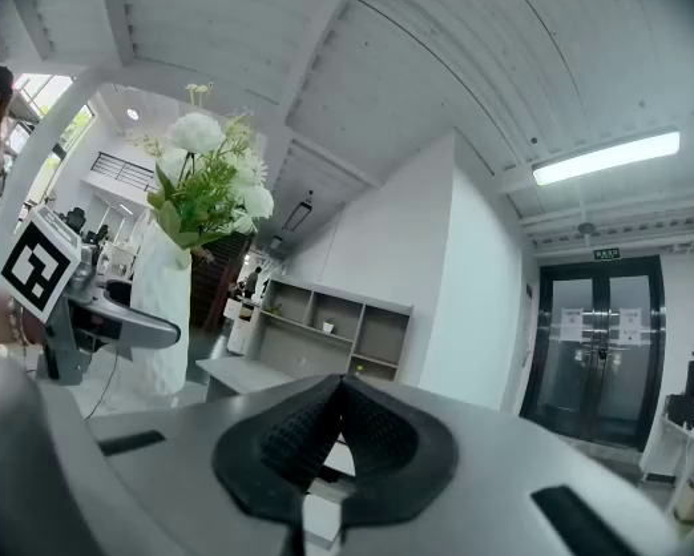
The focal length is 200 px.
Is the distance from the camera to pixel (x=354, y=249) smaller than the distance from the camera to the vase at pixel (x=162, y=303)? No
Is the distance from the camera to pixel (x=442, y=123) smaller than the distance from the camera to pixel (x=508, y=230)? Yes
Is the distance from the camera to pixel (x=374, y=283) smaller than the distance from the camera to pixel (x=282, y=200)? Yes
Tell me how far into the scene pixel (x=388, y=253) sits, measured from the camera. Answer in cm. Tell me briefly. In this image, the depth of pixel (x=388, y=253) is roughly 159 cm.
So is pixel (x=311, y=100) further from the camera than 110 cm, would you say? Yes
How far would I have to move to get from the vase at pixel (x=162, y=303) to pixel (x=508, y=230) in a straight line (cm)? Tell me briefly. A straight line from the vase at pixel (x=162, y=303) to pixel (x=508, y=230) would be 240 cm long.
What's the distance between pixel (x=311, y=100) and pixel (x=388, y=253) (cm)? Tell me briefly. The actual distance between pixel (x=311, y=100) and pixel (x=388, y=253) is close to 155 cm.
